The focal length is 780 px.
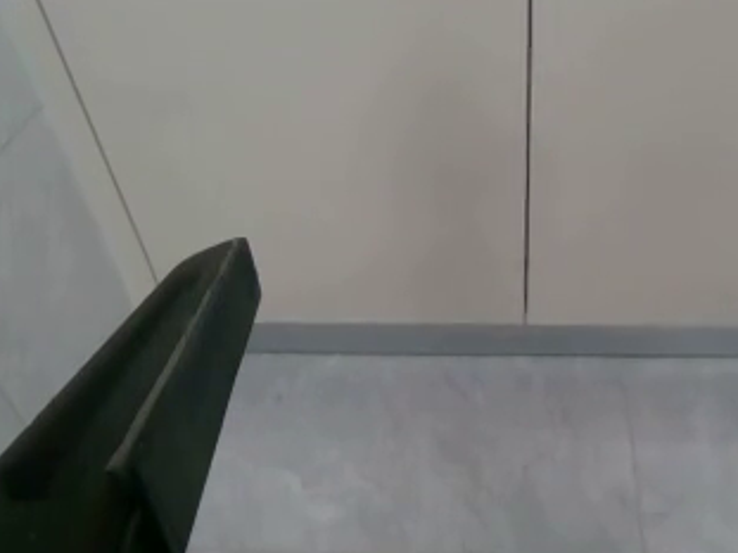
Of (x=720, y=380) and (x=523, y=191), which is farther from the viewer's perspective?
(x=720, y=380)

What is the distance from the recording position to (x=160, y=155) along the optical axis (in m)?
0.792

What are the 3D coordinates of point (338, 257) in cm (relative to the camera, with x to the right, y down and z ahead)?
(-3.0, -2.1, 86.2)

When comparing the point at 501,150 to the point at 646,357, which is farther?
the point at 646,357

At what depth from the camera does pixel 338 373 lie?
102.9 cm

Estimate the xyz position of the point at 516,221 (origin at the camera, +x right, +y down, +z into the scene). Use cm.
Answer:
(15.6, -5.8, 79.7)

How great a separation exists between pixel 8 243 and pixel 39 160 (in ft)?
0.300

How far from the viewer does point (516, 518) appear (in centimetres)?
85.6

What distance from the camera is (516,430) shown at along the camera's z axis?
3.068 ft

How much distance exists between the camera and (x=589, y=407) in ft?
3.088

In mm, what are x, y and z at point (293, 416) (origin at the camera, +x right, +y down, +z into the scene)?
(-91, 177, 994)

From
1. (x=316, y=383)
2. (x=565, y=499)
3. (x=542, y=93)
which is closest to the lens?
(x=542, y=93)

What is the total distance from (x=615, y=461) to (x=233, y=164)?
0.548 meters

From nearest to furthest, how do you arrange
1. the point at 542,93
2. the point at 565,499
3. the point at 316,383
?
the point at 542,93 → the point at 565,499 → the point at 316,383

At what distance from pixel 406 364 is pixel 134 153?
1.417 ft

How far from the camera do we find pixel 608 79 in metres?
0.668

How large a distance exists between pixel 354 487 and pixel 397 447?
0.072 m

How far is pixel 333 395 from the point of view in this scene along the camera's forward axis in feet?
3.305

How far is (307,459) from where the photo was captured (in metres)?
0.950

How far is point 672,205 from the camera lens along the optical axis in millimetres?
754

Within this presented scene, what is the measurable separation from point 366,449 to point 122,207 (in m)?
0.391

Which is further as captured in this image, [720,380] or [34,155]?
[720,380]

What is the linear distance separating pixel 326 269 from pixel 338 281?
0.074 feet
